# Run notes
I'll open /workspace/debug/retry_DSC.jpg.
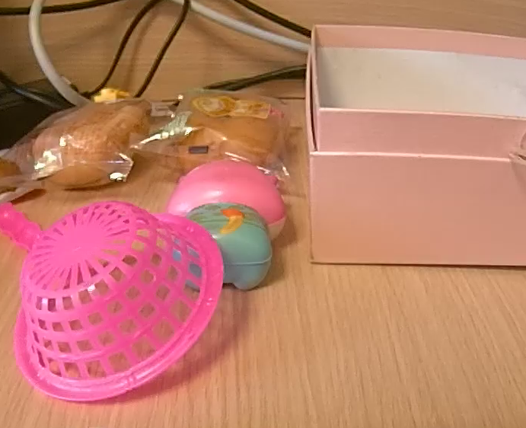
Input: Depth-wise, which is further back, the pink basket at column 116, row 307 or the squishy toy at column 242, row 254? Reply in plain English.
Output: Given the pink basket at column 116, row 307 and the squishy toy at column 242, row 254, the farther one from the lens is the squishy toy.
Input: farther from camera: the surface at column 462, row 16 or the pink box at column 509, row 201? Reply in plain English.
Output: Between the surface at column 462, row 16 and the pink box at column 509, row 201, the one lying at greater depth is the surface at column 462, row 16.
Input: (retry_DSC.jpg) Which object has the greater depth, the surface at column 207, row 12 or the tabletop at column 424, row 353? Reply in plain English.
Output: Between the surface at column 207, row 12 and the tabletop at column 424, row 353, the one lying at greater depth is the surface at column 207, row 12.
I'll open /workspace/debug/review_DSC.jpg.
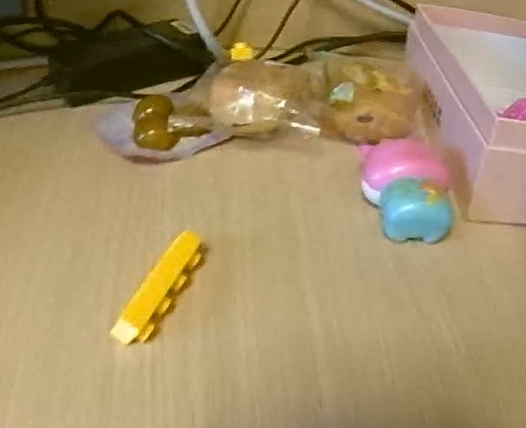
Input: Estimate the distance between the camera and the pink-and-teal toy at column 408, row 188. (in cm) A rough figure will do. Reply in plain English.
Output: The pink-and-teal toy at column 408, row 188 has a depth from the camera of 29cm.
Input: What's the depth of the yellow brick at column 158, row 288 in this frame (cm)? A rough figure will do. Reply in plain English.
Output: Looking through the camera, the yellow brick at column 158, row 288 is about 24cm away.
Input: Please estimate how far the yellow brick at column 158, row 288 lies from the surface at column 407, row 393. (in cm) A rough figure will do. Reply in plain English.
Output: A string stretched from the yellow brick at column 158, row 288 to the surface at column 407, row 393 would measure 11cm.
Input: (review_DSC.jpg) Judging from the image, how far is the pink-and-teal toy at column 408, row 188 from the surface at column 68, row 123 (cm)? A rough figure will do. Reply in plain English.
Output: From the pink-and-teal toy at column 408, row 188 to the surface at column 68, row 123 it is 23cm.
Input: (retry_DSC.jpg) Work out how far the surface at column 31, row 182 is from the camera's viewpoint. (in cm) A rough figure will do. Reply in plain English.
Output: The range from the camera to the surface at column 31, row 182 is 29cm.
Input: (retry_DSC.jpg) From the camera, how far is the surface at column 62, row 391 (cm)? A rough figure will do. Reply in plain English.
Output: Relative to the camera, the surface at column 62, row 391 sits at a depth of 17cm.
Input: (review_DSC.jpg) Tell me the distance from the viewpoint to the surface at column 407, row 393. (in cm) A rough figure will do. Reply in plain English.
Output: As far as I can tell, the surface at column 407, row 393 is 22cm from the camera.
